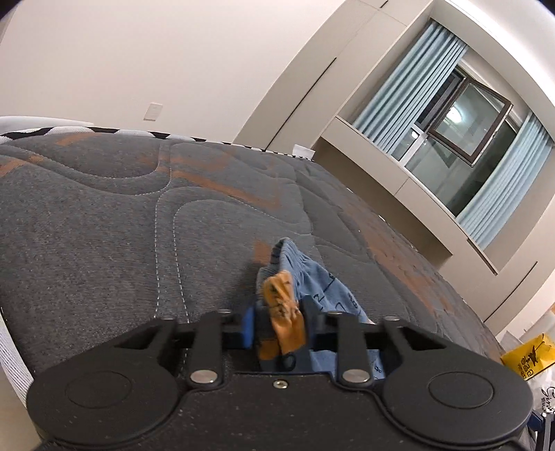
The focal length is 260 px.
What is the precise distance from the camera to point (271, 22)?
1.167 m

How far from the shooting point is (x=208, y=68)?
116.1cm

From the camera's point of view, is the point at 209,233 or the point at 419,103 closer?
the point at 209,233

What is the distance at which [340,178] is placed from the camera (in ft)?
7.224

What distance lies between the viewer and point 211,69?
1185mm

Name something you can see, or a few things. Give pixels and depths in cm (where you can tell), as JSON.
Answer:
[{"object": "window", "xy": [465, 118]}, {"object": "pants", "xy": [312, 278]}, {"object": "small switch plate", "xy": [153, 111], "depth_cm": 109.7}, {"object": "yellow bag", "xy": [529, 352]}, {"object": "grey quilted mattress", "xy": [146, 208], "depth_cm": 19.2}]

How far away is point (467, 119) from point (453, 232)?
1.336m

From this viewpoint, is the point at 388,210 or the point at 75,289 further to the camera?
the point at 388,210

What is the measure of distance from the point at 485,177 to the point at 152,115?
2952mm

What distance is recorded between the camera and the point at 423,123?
207.1 centimetres

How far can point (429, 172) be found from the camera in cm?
224.1

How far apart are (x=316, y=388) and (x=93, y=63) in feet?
3.863

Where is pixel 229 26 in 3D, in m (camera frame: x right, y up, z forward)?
(-0.270, 1.123, 0.998)

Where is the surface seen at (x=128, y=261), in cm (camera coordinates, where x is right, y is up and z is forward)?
(-9.5, -1.3, 14.2)

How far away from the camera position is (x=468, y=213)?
6.330 feet

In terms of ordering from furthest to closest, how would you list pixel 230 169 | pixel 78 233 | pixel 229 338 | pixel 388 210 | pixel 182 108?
1. pixel 388 210
2. pixel 182 108
3. pixel 230 169
4. pixel 78 233
5. pixel 229 338

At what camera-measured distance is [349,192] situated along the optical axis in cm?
119.9

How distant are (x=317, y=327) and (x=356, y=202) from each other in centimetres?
105.5
